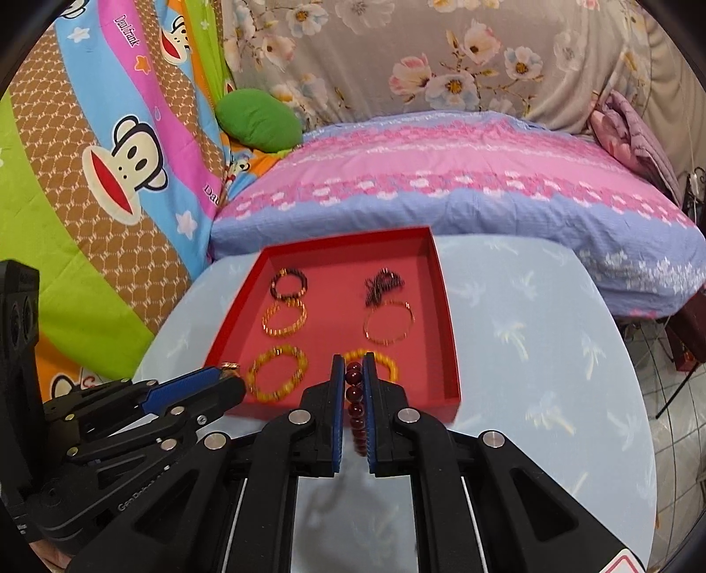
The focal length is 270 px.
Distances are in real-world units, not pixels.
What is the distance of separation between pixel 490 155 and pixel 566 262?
39.4 centimetres

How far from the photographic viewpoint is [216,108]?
677mm

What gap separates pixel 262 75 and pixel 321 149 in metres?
0.490

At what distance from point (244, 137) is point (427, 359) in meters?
0.890

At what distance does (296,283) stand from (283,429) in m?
0.327

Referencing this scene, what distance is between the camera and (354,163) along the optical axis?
0.626m

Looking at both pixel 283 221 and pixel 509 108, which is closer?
pixel 283 221

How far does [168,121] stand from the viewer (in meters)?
0.430

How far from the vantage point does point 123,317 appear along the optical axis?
1.080 ft

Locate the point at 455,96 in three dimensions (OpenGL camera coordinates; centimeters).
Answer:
(41.0, 81.2, -83.6)

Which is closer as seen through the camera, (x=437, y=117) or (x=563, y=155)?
(x=563, y=155)

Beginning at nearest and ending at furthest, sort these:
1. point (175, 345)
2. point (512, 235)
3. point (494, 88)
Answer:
point (175, 345)
point (512, 235)
point (494, 88)

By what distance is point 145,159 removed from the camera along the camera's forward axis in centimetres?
35.8

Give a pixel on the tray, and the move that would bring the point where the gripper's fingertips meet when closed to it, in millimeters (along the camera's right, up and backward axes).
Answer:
(448,335), offset (82, 2, -101)

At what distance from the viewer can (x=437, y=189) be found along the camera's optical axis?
0.448 metres

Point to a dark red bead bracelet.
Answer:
[354, 397]

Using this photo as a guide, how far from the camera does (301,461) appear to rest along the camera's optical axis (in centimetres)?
6.6

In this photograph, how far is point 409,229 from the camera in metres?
0.347

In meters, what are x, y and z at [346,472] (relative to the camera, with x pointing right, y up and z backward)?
(-0.006, -0.148, -0.196)
